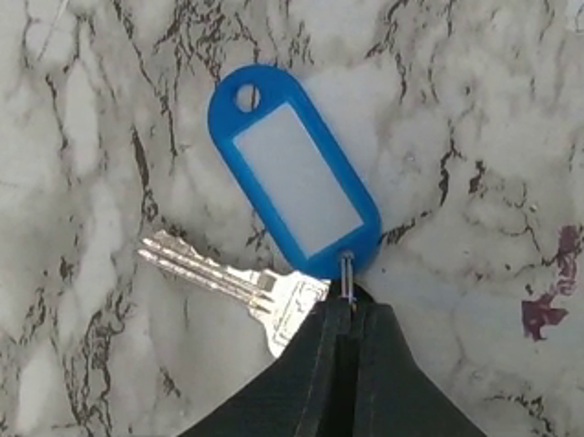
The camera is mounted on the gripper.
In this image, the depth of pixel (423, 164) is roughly 5.8in.
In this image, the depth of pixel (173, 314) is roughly 6.6in.
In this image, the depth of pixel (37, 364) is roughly 7.1in.
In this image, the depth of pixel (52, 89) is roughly 6.7in.
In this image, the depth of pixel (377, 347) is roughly 4.5in.
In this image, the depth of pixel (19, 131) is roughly 6.8in.
